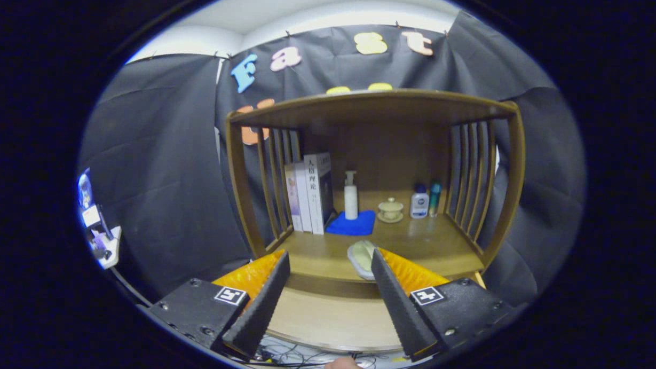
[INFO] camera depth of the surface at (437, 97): 0.20 metres.
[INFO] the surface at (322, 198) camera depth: 0.50 metres.
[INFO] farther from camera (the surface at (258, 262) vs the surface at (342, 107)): The surface at (342, 107).
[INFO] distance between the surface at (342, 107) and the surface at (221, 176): 1.04 metres.
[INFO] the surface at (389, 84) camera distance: 0.73 metres.
